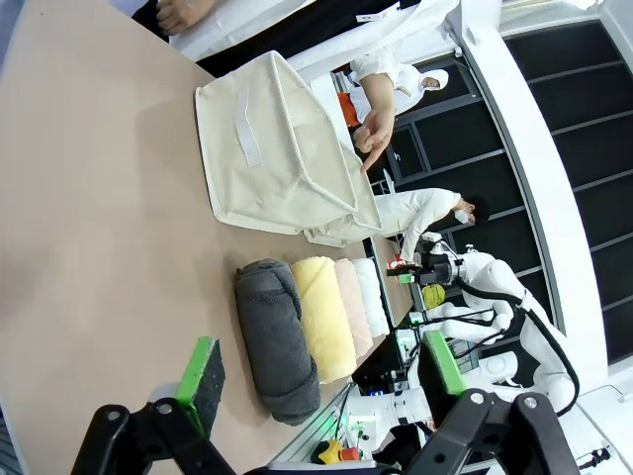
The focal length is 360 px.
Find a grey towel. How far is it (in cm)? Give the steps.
Position in the image: (278, 336)
Edge pixels: (247, 350), (304, 336)
Size in pixels = sqrt((304 - 247)^2 + (350 - 336)^2) = 59 px
True size ≈ 7.4 cm
Depth = focal length * true size / size in pixels = 360 * 7.4 / 59 = 45.2 cm
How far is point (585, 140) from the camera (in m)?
3.347
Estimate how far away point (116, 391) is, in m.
0.242
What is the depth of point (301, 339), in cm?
43.5
